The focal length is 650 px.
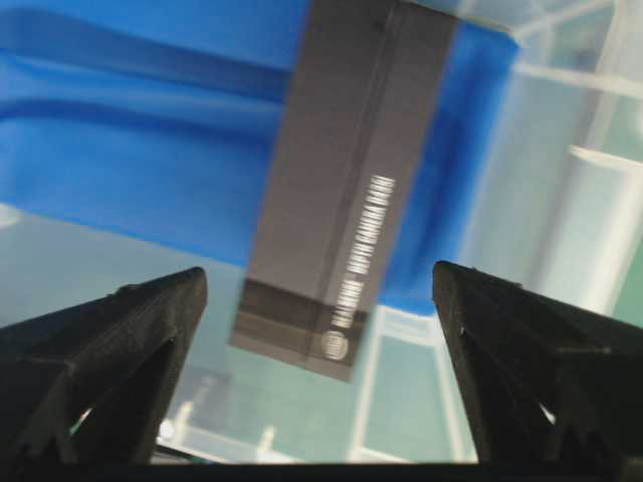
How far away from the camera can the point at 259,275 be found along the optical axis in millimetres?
250

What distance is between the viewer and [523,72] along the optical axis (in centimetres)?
29.8

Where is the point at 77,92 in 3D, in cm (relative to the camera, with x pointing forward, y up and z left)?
(34.1, 8.2, 12.5)

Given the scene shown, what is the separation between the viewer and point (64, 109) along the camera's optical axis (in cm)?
34.4

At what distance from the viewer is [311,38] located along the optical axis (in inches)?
8.91

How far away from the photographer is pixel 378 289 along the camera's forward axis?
246 mm

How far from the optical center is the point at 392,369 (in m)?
0.39

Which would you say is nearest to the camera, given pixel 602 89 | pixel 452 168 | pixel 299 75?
pixel 602 89

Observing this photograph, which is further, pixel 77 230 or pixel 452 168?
pixel 77 230

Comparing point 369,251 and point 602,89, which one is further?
point 369,251

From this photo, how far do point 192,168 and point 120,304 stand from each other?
22.8cm

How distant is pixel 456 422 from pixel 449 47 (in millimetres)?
246

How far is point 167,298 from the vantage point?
135 millimetres

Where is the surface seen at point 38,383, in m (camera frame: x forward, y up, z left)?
(0.089, -0.018, 0.038)

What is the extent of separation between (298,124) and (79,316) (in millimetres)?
137

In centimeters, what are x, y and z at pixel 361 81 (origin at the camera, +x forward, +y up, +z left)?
(22.7, 5.8, -1.5)

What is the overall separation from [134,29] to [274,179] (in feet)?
0.47

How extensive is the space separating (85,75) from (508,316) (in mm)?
291

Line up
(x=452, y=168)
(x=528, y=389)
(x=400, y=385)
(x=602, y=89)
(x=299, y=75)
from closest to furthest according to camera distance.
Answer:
(x=528, y=389)
(x=602, y=89)
(x=299, y=75)
(x=452, y=168)
(x=400, y=385)

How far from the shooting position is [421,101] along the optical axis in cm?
22.6

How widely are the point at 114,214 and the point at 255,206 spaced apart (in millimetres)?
80

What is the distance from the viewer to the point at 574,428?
9.0cm

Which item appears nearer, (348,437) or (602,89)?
(602,89)
